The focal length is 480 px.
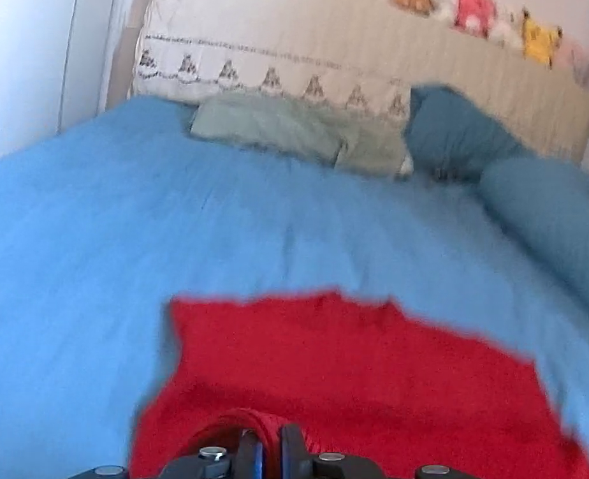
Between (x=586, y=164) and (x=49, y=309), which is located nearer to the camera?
(x=49, y=309)

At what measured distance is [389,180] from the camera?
1.346m

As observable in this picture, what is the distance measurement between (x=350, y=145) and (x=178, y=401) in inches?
42.68

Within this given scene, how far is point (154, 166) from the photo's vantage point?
3.124 ft

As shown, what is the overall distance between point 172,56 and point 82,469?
5.189ft

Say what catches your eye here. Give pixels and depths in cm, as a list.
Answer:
- beige headboard (344, 39): 161.8 cm
- red knit sweater (357, 377): 45.8 cm

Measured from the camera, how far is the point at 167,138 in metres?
1.197

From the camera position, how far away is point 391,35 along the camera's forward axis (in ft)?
5.330

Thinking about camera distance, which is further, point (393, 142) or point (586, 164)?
point (586, 164)

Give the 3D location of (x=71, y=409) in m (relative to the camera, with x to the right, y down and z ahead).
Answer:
(-0.178, 0.128, 0.328)

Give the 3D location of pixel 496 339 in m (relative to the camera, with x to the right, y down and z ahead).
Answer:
(0.287, 0.131, 0.619)

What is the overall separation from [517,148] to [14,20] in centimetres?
161.7

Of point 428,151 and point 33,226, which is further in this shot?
point 428,151

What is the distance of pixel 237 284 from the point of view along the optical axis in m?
0.581

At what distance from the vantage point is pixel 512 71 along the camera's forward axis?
165.9 centimetres

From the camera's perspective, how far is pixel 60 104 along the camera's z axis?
1.347 meters

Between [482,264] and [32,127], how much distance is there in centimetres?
120.5

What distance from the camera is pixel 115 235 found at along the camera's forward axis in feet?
2.043
